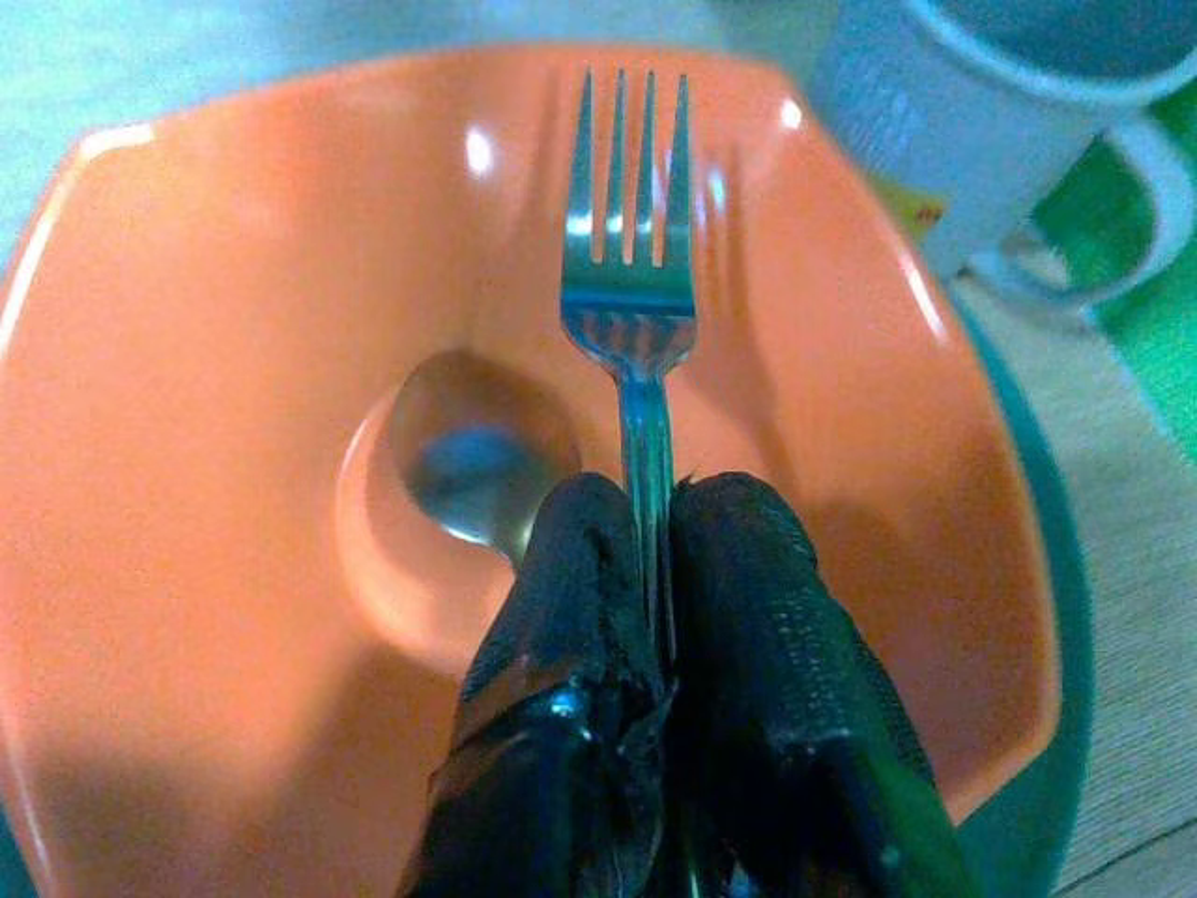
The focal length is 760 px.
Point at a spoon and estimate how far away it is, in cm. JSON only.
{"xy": [483, 444], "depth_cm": 16.9}
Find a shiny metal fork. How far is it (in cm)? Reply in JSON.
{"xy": [625, 309], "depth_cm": 12.9}
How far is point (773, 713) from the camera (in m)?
0.06
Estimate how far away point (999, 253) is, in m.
0.22
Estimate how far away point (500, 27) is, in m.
0.24
